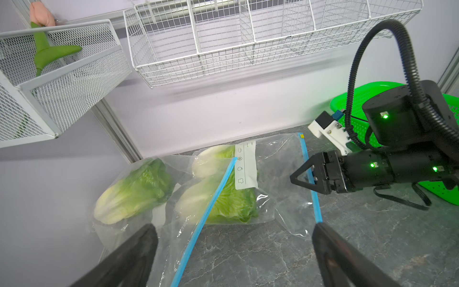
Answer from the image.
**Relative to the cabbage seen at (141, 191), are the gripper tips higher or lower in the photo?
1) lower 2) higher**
1)

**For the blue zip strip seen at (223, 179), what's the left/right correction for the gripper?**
Left: 1.6cm.

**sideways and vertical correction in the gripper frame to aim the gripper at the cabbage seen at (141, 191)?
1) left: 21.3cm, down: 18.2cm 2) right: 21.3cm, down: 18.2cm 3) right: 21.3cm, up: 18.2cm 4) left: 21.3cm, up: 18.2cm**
1)

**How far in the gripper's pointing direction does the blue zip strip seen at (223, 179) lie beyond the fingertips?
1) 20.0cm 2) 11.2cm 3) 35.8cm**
1)

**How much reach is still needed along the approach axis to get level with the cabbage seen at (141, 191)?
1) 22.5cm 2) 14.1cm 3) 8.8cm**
1)

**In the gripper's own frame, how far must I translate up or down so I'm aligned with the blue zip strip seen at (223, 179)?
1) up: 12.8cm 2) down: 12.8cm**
2)

